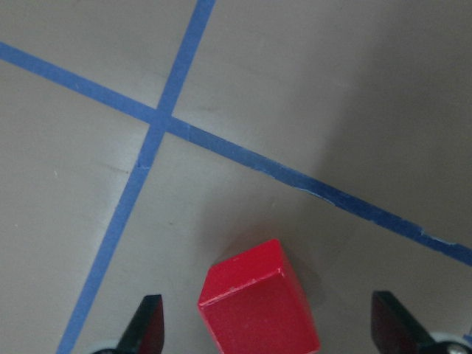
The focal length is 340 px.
For the arm to point straight at the red block at (259, 307), its up/down shift in the gripper's own frame is 0.9 cm down.
The side-to-side move that centers the gripper on the red block at (259, 307) is 0.2 cm to the left.
The forward distance from the fingertips along the gripper's pointing direction to the red block at (259, 307) is 1.2 cm.
